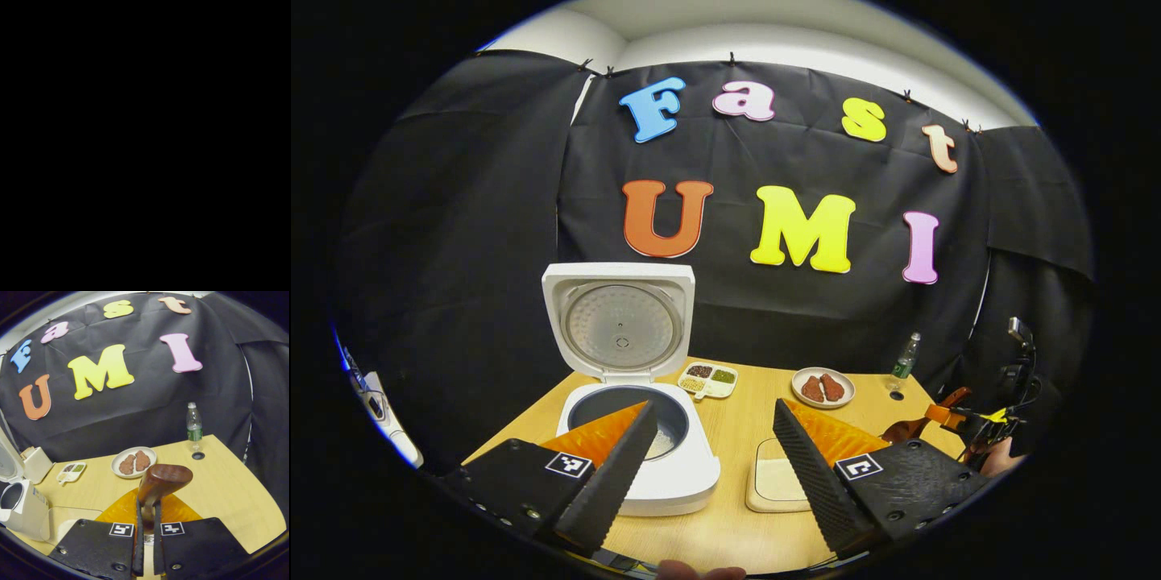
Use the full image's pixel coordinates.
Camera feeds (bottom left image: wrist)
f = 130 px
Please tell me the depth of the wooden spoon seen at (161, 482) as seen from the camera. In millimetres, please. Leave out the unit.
73

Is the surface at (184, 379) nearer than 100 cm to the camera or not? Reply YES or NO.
YES

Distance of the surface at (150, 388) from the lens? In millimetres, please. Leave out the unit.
638

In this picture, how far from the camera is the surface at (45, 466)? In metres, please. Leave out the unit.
0.590

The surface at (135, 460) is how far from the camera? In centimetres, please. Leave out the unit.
56.9

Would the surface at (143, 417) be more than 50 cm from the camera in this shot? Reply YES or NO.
YES

